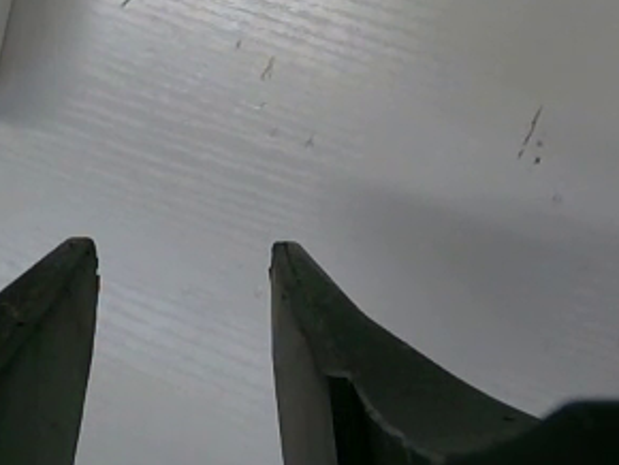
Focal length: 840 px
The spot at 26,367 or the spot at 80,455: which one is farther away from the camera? That's the spot at 80,455.
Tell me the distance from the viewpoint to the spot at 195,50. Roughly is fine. Depth: 0.23 meters.
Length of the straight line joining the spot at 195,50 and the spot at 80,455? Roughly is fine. About 0.14 meters.
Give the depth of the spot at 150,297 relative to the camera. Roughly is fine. 0.25 meters.
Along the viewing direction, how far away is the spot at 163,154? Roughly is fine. Close to 0.24 meters.
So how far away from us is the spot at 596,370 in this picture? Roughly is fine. Depth: 0.23 meters.
